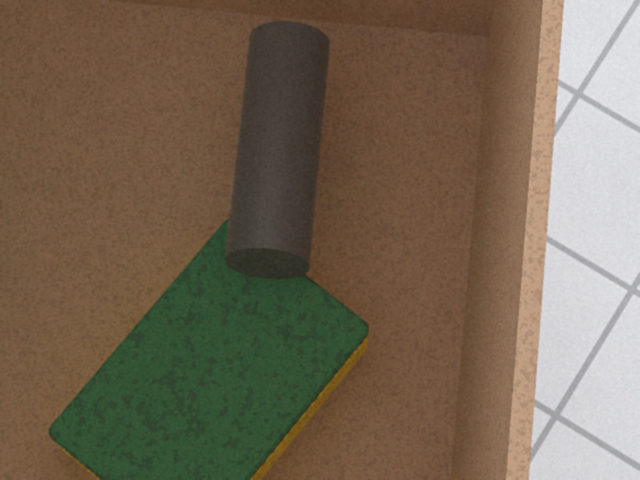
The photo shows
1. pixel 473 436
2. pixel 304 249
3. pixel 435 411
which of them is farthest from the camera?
pixel 435 411

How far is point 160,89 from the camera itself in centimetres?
63.3

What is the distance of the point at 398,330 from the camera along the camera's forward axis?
0.61 meters

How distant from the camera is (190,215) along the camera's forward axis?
2.035 feet

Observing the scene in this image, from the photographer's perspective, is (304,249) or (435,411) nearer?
(304,249)

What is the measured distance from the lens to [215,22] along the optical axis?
25.17 inches

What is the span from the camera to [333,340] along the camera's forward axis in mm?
577

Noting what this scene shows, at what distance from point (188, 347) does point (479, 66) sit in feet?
0.49

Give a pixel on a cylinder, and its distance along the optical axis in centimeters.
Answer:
[278, 151], 56.9 centimeters

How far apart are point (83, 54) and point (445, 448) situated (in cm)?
19.1

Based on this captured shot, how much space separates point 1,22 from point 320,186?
131 millimetres

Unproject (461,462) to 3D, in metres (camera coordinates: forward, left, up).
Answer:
(0.542, -0.043, -0.068)

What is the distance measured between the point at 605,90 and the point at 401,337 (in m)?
0.12

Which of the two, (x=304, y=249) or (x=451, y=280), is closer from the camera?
(x=304, y=249)

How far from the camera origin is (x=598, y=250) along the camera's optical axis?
2.032 feet

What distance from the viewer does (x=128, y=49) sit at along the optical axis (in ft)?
2.09

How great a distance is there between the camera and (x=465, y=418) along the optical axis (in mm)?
544

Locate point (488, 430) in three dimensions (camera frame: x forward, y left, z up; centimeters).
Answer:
(44.4, -4.2, -4.8)
